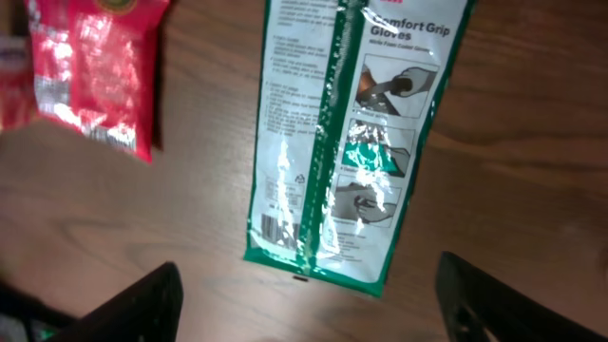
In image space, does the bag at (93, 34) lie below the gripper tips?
no
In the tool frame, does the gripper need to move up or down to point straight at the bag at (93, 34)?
up
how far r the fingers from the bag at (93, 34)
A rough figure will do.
around 24 cm
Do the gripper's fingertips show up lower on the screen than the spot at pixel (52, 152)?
yes
